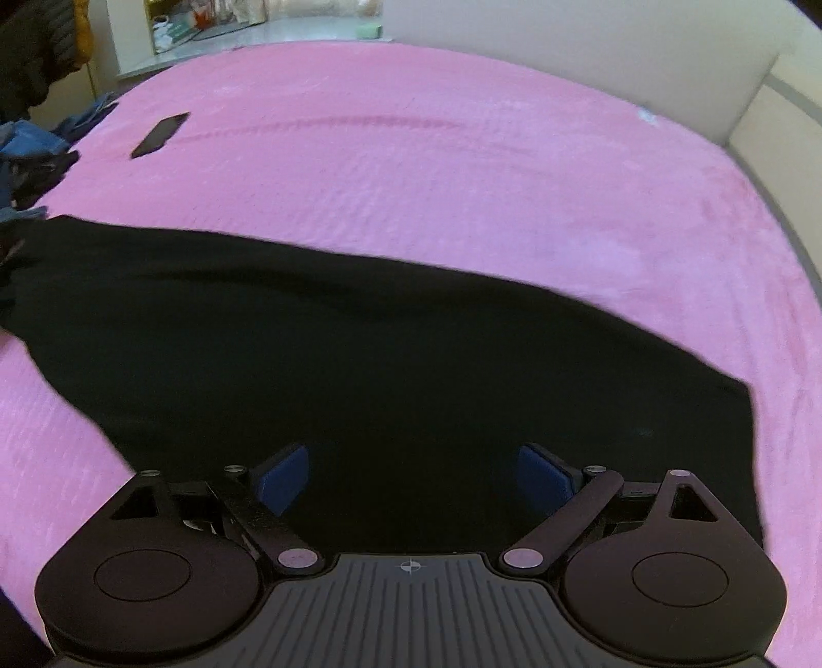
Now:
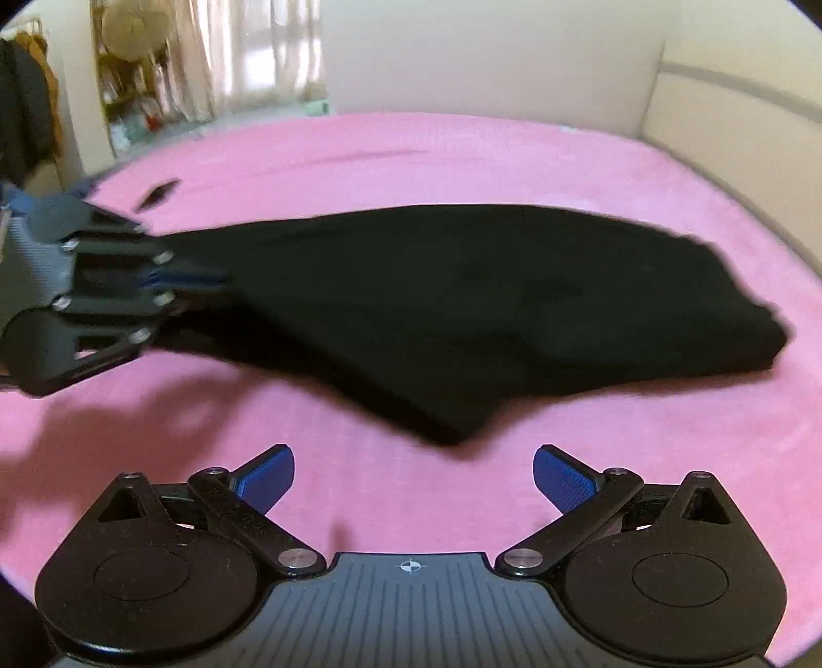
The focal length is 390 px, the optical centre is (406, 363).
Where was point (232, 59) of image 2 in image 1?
out of view
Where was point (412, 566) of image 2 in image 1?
on the gripper
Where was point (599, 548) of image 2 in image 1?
on the gripper
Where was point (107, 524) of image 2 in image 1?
on the gripper
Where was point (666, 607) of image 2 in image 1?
on the gripper
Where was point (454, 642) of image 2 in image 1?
on the gripper
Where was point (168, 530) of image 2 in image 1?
on the gripper
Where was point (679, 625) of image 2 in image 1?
on the gripper
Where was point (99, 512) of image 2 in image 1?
on the gripper
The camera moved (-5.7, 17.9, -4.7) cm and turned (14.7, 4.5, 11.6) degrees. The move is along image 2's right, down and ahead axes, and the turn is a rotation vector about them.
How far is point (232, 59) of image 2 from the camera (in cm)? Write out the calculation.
Match in image 1: out of view, so can't triangulate
Estimated depth ≈ 155.5 cm
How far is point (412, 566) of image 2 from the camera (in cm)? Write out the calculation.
Match in image 1: it moves with the camera, so can't triangulate
Estimated depth ≈ 5.9 cm
